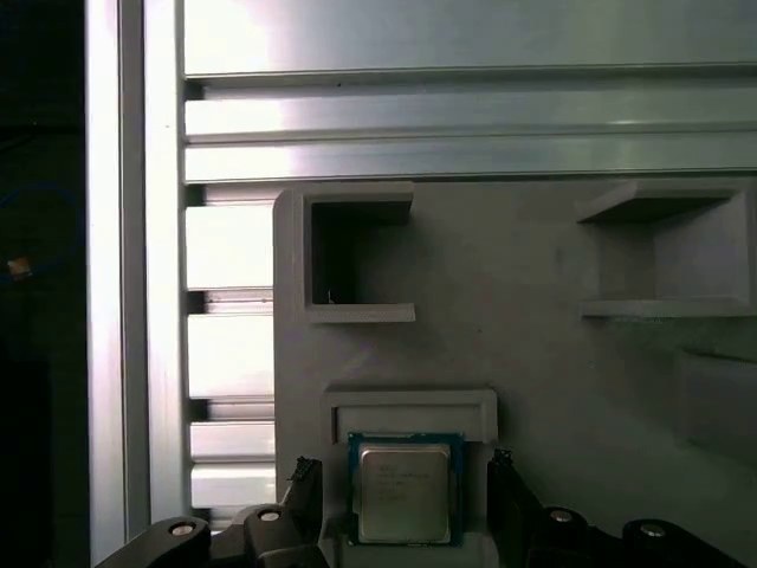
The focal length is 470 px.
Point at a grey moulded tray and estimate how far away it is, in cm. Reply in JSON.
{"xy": [677, 249], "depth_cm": 15.1}
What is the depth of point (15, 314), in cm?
102.2
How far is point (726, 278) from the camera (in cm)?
13.1
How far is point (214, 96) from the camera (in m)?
0.178
